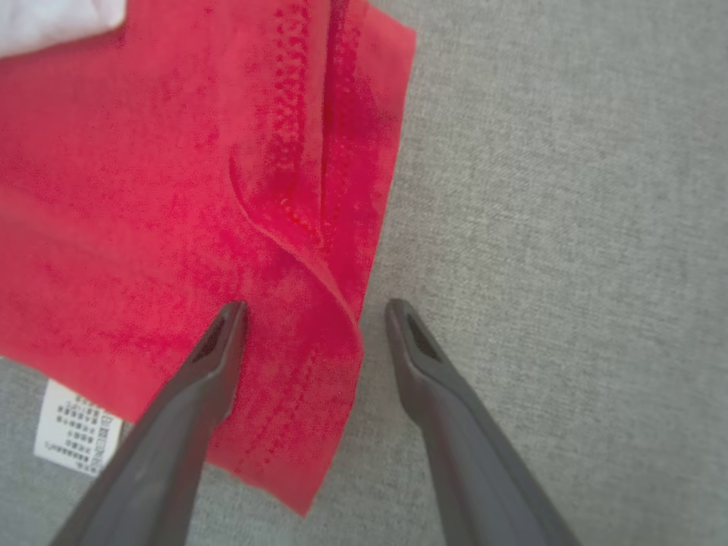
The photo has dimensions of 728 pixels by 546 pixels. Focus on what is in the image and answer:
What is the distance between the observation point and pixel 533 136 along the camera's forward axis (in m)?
0.115

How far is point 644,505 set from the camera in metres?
0.093

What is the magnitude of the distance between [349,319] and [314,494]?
47 millimetres

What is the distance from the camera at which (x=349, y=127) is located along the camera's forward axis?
10.4 cm

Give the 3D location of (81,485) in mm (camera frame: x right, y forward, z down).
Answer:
(-80, 92, 60)

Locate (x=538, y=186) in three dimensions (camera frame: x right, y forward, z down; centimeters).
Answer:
(4.9, 11.1, -2.4)

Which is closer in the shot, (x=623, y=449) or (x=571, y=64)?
(x=623, y=449)

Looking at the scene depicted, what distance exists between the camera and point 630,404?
9.9 cm

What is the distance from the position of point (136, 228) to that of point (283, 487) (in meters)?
0.086

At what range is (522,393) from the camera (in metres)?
0.099

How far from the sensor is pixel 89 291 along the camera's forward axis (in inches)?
4.03

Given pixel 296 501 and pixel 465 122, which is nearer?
pixel 296 501

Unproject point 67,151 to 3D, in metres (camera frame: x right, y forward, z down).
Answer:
(-0.094, 0.110, -0.039)

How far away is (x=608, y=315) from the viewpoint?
0.104 m

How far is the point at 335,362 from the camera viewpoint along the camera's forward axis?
0.100 meters

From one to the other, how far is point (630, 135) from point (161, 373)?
0.153 meters

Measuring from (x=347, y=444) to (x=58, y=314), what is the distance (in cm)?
9.3

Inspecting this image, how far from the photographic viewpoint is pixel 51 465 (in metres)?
0.092

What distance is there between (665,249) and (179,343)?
139 millimetres

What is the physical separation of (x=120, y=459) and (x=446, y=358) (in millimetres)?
68
